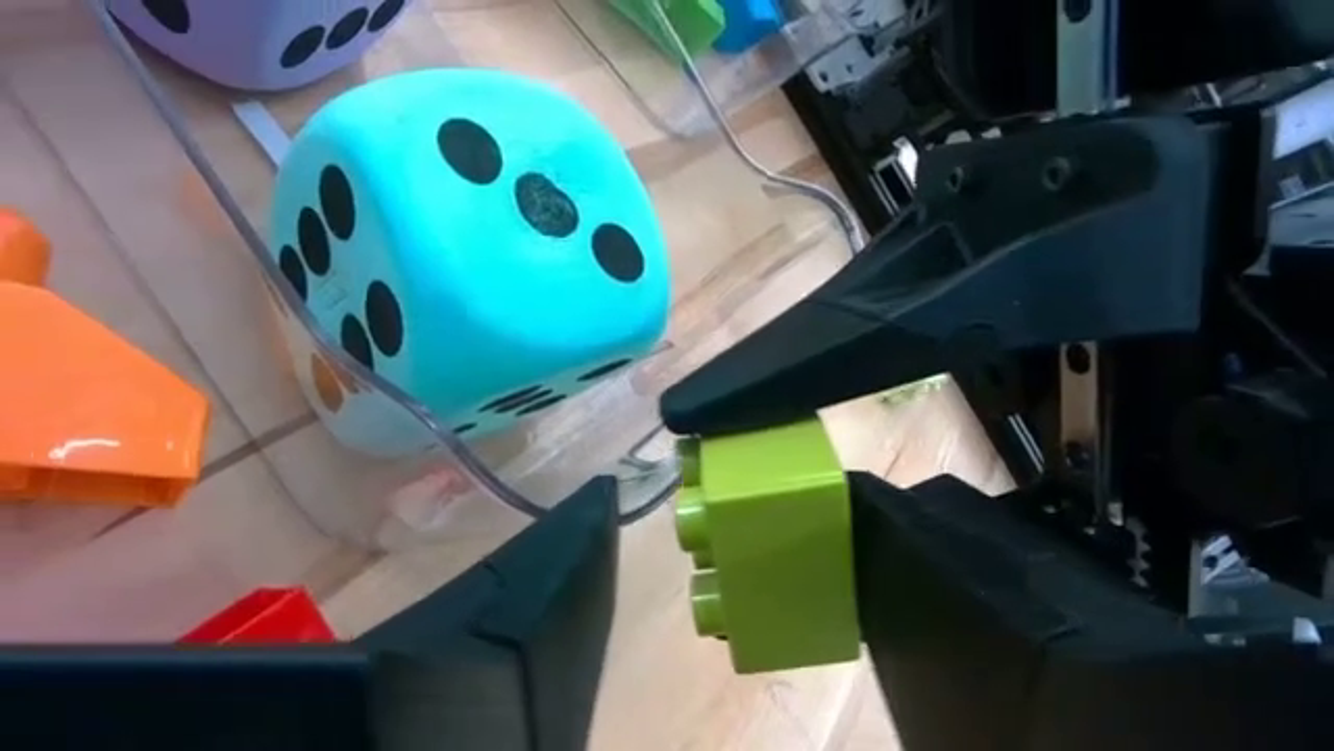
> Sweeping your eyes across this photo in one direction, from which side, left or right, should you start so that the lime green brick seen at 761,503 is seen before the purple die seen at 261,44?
right
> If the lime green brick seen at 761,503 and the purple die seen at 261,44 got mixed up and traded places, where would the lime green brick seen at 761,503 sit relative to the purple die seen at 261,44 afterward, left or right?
left
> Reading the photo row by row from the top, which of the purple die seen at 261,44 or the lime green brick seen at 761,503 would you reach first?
the purple die
